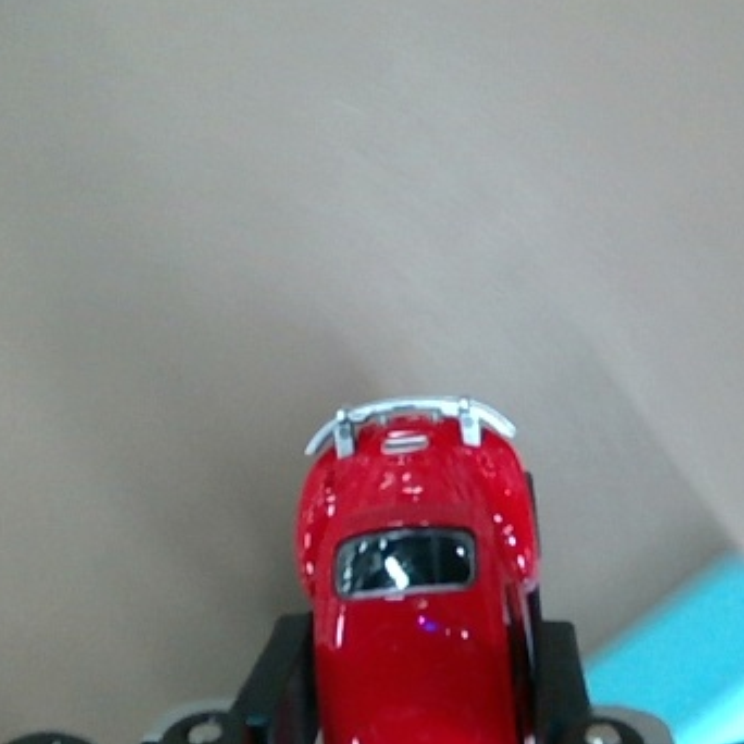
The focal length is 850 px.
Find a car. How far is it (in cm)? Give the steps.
Location: (416, 518)
Edge pixels: (314, 640), (534, 640)
Span in pixels = 534 - 314 = 220 px
Real span: about 3.8 cm
Distance = focal length * real span / span in pixels = 850 * 3.8 / 220 = 14.7 cm
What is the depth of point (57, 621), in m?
0.324
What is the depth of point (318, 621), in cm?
14.7
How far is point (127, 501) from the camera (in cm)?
32.5
